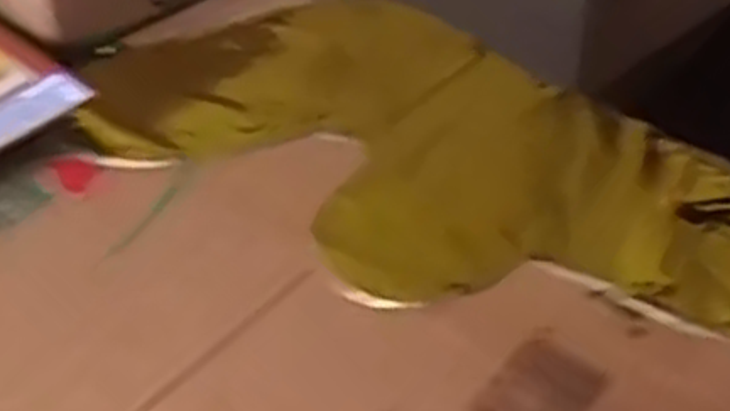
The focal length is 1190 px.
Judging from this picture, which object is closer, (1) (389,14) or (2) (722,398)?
(2) (722,398)

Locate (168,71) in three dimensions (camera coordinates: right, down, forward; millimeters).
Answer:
(-112, -77, 689)

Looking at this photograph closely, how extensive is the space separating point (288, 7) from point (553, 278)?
28.6cm

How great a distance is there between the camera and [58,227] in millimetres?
586

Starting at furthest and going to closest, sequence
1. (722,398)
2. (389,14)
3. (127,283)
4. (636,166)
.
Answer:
1. (389,14)
2. (636,166)
3. (127,283)
4. (722,398)

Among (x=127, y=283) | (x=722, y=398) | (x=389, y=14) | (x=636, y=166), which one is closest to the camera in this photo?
(x=722, y=398)

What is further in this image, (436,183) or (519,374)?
(436,183)

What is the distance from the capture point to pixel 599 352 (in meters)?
0.52

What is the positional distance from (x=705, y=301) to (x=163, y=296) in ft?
0.81

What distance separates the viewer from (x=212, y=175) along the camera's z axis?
60.7 cm

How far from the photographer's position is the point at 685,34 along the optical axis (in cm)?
215.8

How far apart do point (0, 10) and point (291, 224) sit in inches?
9.78

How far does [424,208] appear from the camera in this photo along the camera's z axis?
59.4 centimetres

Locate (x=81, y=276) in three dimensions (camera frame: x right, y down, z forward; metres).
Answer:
(-0.129, 0.032, 0.562)

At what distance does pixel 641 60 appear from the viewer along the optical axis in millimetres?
2195

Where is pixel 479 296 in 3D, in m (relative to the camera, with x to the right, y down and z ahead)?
(0.052, 0.041, 0.537)

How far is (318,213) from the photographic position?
0.57m

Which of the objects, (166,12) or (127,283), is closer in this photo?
(127,283)

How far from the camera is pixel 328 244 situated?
0.56 m

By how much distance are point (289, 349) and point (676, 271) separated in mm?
183

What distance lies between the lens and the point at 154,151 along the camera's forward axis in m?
0.62

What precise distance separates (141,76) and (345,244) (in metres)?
0.19

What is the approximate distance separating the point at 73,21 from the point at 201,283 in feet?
0.70
